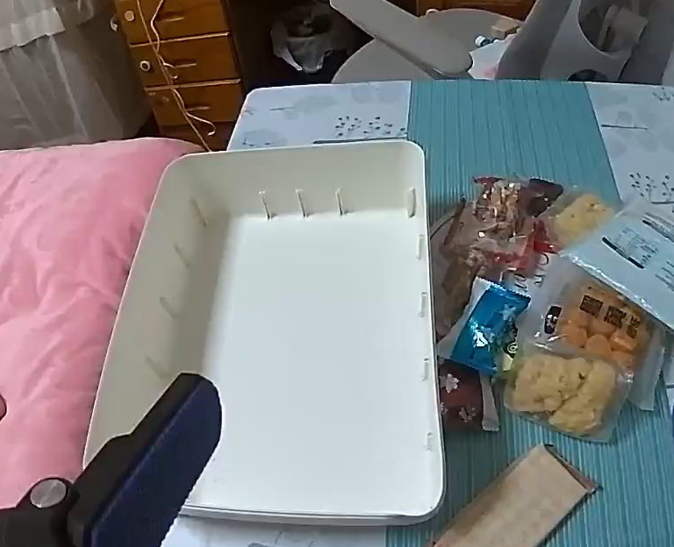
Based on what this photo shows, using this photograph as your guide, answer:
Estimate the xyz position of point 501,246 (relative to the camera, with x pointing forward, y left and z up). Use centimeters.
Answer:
(46.5, -14.6, 2.3)

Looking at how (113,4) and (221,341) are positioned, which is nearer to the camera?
(221,341)

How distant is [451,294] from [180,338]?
0.766 ft

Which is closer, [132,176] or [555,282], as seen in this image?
[555,282]

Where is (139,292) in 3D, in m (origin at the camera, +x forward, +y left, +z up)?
(0.419, 0.161, -0.017)

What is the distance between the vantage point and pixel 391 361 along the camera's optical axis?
433 mm

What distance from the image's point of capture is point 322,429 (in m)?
0.408

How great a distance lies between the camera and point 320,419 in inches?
16.31

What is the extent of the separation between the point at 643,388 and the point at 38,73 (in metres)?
1.577

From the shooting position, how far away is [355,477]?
0.383m

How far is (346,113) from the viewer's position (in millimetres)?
620

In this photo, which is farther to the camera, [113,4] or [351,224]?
[113,4]

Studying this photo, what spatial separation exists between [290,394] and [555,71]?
1.898ft

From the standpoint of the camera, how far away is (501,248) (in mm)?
464

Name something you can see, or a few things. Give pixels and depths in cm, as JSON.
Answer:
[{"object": "white plastic bin", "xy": [199, 246], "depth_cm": 49.4}, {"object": "brown wafer bar", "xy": [511, 523], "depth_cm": 33.8}, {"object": "grey office chair", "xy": [577, 10], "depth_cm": 56.3}, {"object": "pink bed", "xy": [32, 246], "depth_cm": 74.7}]

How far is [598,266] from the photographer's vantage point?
0.386 metres

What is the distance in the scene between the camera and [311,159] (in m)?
0.476

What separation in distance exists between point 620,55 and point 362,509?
0.735m
